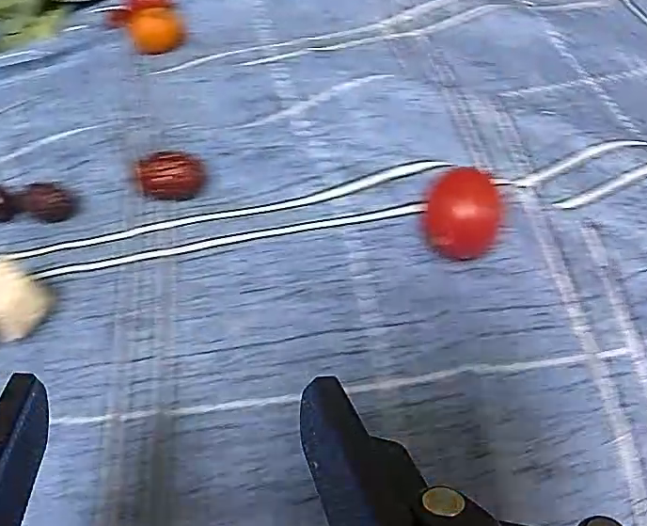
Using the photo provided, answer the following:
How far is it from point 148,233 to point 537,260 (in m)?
0.152

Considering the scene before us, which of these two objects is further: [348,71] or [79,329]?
[348,71]

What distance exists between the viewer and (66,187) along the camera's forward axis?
239 mm

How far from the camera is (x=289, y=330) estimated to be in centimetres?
19.0

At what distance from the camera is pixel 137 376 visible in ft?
0.605

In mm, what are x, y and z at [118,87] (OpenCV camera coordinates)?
(-113, -99, 300)

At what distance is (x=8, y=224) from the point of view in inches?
9.70

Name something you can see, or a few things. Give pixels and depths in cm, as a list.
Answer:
- red tomato [463,214]: 18.6 cm

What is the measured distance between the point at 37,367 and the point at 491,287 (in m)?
0.163

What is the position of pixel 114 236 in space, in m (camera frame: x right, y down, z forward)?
(-0.087, -0.011, 0.230)

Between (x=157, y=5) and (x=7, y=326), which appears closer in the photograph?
(x=7, y=326)

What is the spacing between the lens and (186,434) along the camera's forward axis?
0.555 ft

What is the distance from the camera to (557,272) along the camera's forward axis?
0.187 metres

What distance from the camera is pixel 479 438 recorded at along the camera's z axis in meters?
0.156

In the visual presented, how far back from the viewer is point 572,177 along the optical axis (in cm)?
20.7

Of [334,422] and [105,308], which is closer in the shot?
[334,422]

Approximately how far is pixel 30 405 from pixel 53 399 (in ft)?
0.312

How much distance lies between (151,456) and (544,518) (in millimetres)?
117
